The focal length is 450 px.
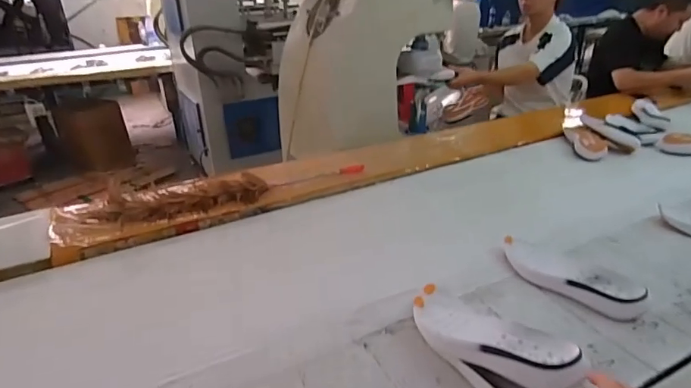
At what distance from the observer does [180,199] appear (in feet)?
3.788

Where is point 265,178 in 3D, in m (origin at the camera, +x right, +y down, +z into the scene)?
(-0.226, -0.044, 1.270)

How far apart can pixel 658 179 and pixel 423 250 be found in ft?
2.286

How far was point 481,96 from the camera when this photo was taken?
6.174 ft

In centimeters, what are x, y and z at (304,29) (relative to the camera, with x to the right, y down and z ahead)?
(-14.9, -59.2, 162.2)

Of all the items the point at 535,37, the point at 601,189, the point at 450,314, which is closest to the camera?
the point at 450,314

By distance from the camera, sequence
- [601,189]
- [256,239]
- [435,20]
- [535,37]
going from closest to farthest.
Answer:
1. [256,239]
2. [601,189]
3. [435,20]
4. [535,37]

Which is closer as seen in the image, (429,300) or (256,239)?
(429,300)

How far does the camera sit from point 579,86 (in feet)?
5.886

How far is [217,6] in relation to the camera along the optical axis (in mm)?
2343

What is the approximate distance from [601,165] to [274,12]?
2.082 metres

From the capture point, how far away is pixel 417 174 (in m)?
1.327

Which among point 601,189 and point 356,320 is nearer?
point 356,320

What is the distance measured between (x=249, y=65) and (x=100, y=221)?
161.7 cm

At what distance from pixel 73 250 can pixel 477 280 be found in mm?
892

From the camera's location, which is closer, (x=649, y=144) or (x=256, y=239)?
(x=256, y=239)

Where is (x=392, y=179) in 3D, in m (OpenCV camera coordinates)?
(0.138, -0.043, 1.309)

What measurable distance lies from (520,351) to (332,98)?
3.852ft

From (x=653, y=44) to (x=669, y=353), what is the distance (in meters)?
1.427

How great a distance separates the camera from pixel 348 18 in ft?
4.817

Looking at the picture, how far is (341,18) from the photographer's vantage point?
1471 mm

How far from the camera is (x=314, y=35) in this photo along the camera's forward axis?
5.084 feet

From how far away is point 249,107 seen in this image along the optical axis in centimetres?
255.6
